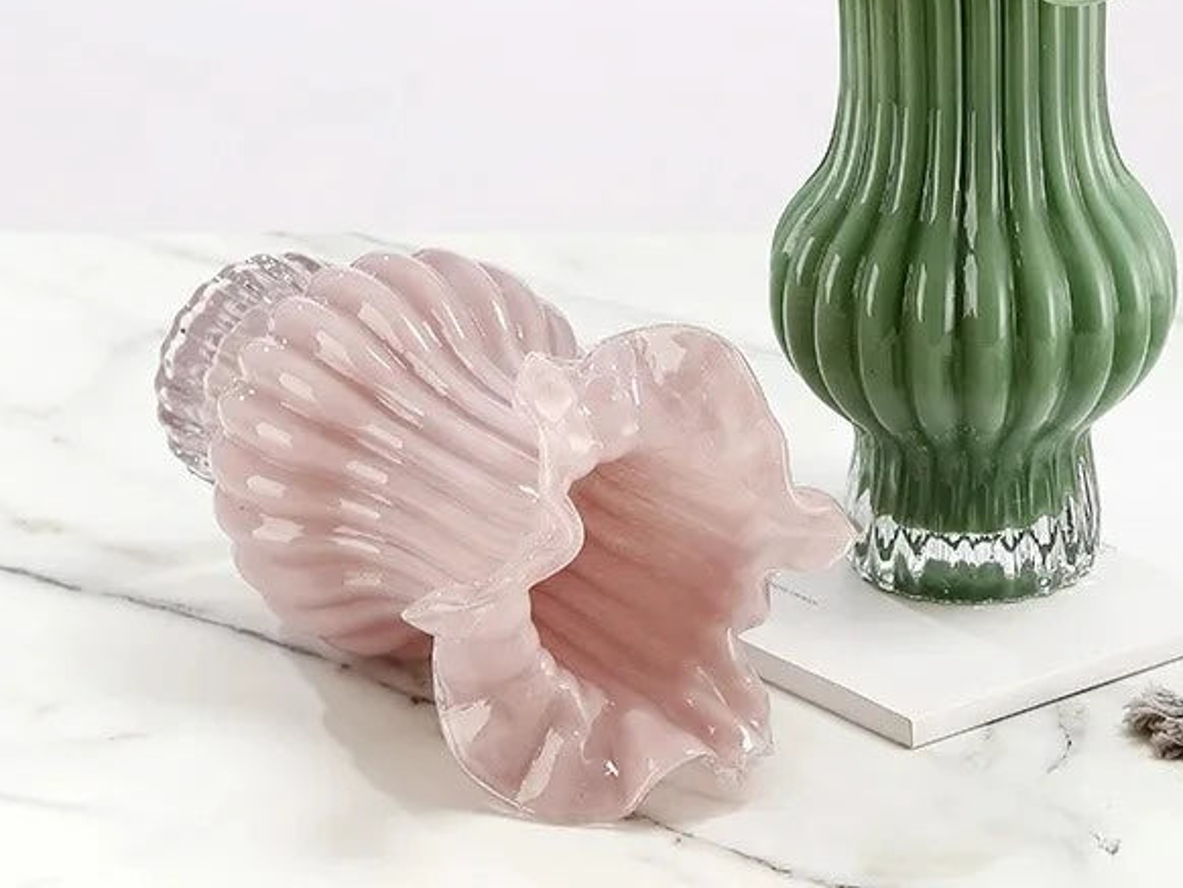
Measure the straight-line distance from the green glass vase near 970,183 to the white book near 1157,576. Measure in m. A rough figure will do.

About 0.13 metres.

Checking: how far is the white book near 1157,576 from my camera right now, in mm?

Its depth is about 1071 millimetres.

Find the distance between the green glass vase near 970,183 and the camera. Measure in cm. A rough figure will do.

103 centimetres.

